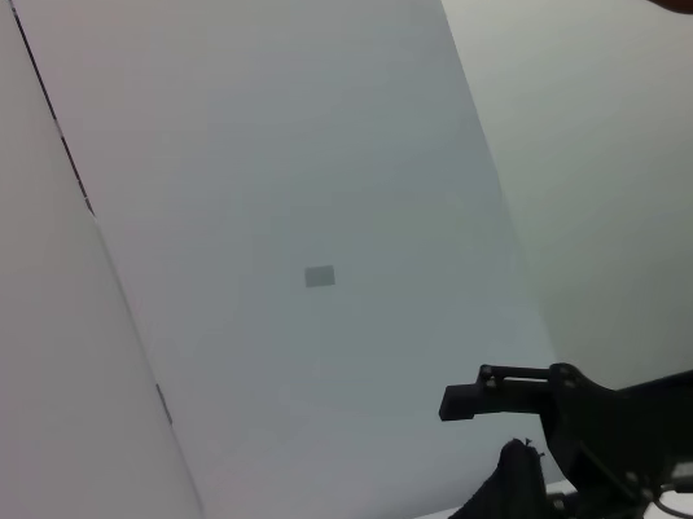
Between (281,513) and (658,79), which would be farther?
(658,79)

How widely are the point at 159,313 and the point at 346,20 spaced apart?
0.349m

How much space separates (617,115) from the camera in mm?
1909

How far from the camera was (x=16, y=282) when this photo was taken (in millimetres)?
656

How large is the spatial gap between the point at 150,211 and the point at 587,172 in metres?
1.391

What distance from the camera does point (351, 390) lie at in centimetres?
81.0

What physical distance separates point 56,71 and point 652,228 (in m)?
1.558

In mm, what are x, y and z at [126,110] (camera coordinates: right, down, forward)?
(-218, -148, 792)

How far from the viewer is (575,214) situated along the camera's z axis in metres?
1.953

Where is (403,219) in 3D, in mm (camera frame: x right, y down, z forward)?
(57, -40, 785)

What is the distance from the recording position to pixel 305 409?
816 mm

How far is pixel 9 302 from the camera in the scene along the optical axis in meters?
0.641

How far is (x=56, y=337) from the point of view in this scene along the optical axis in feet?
2.253

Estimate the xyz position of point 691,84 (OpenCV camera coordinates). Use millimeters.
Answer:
(825, -420, 1888)

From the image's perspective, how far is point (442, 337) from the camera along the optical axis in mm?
796

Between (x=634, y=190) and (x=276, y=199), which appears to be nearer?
(x=276, y=199)

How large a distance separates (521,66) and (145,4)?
1303 millimetres

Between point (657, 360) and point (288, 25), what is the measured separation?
61.42 inches

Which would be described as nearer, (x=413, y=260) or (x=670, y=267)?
(x=413, y=260)

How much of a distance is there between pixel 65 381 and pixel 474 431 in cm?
39.6

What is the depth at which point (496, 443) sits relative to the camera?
31.60 inches
